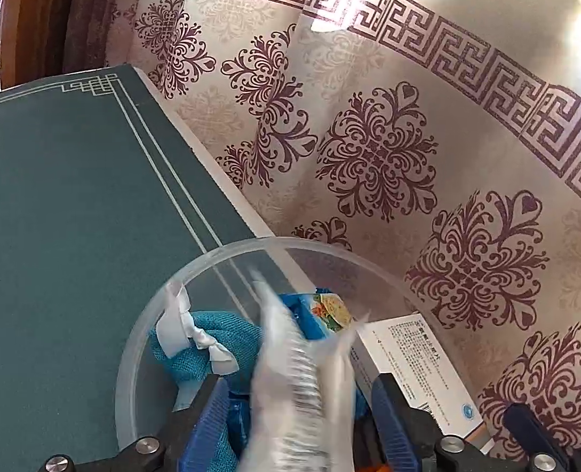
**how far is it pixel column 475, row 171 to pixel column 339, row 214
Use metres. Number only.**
0.153

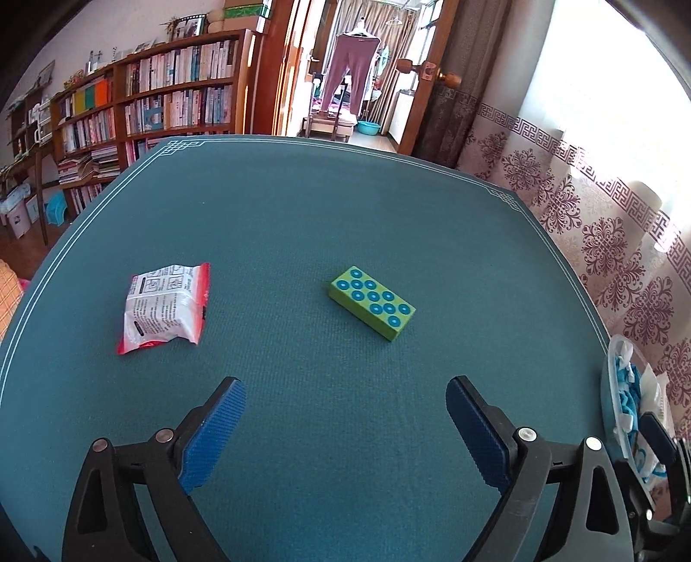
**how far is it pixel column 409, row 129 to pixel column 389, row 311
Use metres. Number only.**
0.644

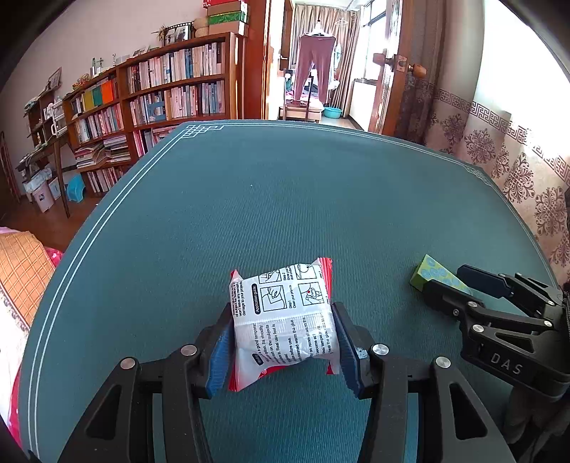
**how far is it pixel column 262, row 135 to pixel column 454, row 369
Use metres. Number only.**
0.377

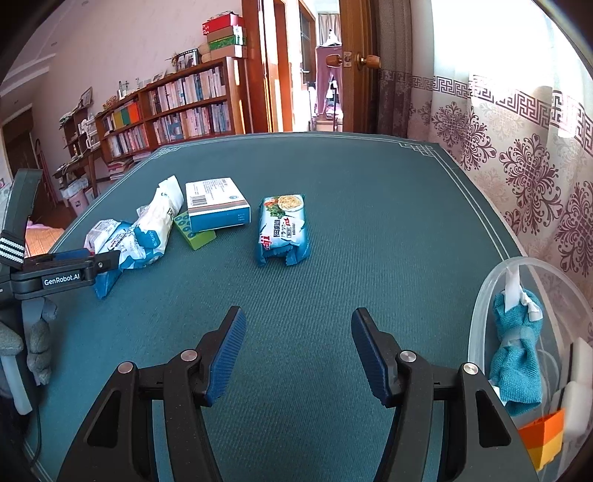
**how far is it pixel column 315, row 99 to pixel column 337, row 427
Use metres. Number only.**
3.208

